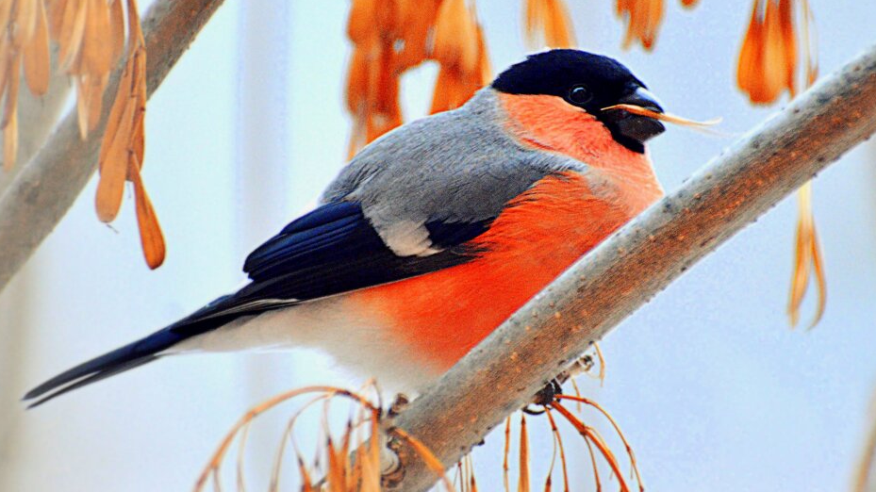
Q1. How far does the bird at 436,230 lie from the point of view of this shot?
[A] 18.6 centimetres
[B] 35.5 centimetres
A1. [B] 35.5 centimetres

Q2. Actual length of the bird at 436,230, please.
[A] 14.5 centimetres
[B] 6.8 centimetres
[C] 31.1 centimetres
A2. [A] 14.5 centimetres

